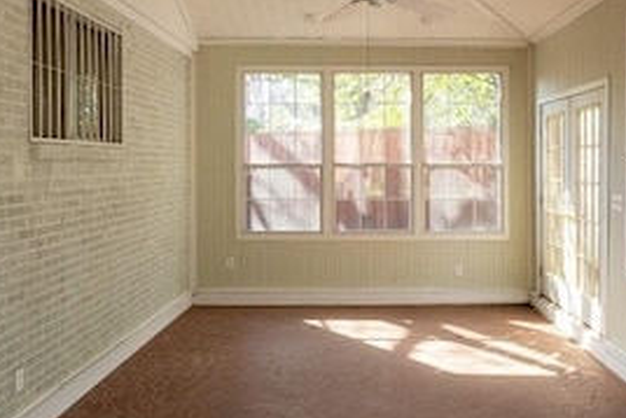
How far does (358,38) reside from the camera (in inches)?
284

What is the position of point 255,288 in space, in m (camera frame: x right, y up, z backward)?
(-0.60, -0.84, -7.49)

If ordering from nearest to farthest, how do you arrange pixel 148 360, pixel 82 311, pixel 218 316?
pixel 82 311
pixel 148 360
pixel 218 316

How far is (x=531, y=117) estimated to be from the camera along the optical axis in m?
7.09

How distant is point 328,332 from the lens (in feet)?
20.4

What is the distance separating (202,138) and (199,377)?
315 cm

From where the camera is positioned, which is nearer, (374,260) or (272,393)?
(272,393)

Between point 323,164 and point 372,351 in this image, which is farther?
point 323,164

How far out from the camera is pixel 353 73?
7.32 meters

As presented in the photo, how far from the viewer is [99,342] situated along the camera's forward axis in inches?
193

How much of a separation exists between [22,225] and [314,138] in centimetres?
408

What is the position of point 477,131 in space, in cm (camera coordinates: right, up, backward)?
(180, 84, -726)

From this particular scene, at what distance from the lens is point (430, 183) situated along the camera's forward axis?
7.34 meters

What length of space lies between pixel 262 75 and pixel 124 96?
2299 millimetres

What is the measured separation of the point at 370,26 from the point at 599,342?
379cm

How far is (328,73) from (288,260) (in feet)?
6.79

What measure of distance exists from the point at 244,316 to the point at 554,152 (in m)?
3.46

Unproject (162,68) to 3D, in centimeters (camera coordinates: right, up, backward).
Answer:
(-138, 131, -638)

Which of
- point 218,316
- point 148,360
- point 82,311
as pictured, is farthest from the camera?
point 218,316

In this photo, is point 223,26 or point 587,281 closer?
point 587,281

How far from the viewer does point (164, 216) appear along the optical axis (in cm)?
648

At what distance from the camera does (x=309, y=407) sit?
14.2 ft

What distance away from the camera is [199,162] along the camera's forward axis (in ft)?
24.4
